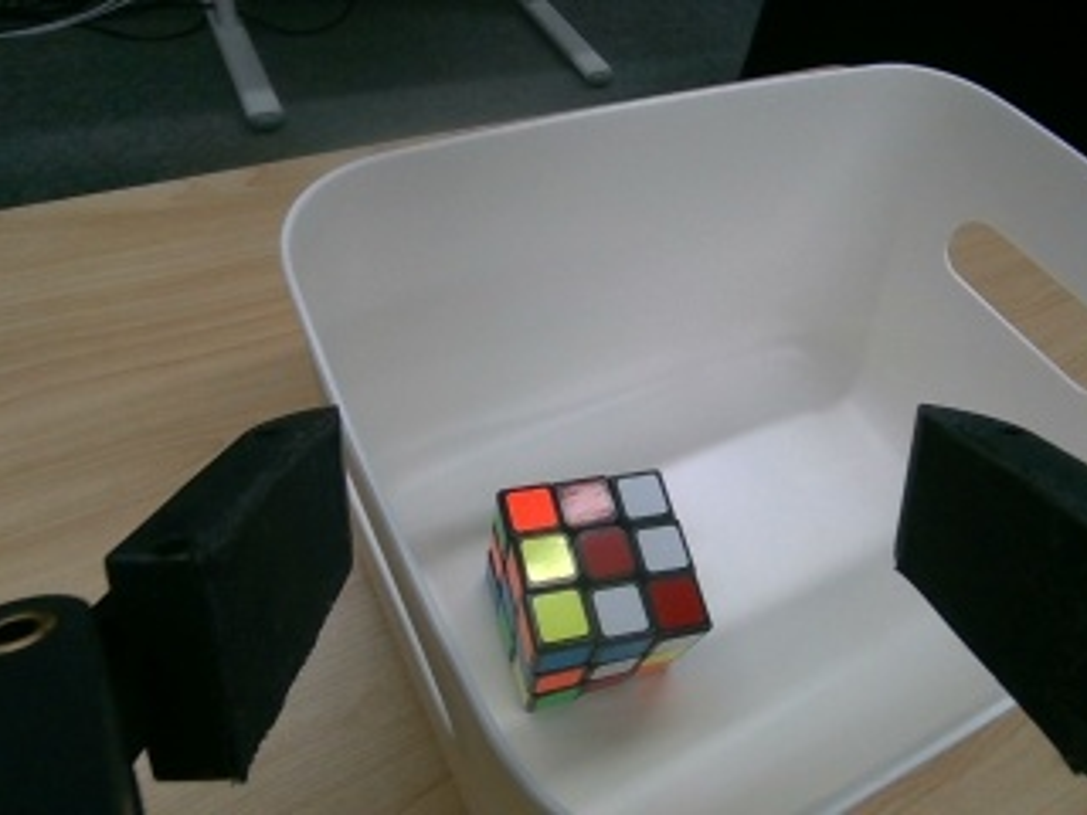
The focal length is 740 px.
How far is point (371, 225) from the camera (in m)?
0.205
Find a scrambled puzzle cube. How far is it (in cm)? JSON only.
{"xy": [602, 616], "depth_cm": 21.9}
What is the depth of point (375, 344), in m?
0.239
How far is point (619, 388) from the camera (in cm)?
33.6
